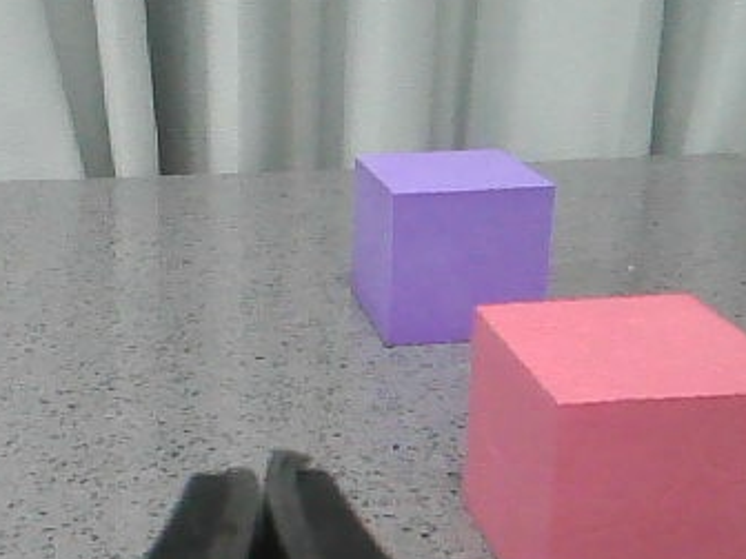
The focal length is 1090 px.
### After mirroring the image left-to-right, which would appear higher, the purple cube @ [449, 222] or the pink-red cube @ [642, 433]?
the purple cube

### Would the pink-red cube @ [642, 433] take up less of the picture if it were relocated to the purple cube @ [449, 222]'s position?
yes

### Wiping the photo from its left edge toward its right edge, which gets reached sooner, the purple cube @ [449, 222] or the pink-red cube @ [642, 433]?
the purple cube

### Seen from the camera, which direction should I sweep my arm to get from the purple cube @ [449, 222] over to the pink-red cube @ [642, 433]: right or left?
right

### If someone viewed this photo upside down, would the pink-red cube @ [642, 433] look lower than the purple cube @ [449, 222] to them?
no

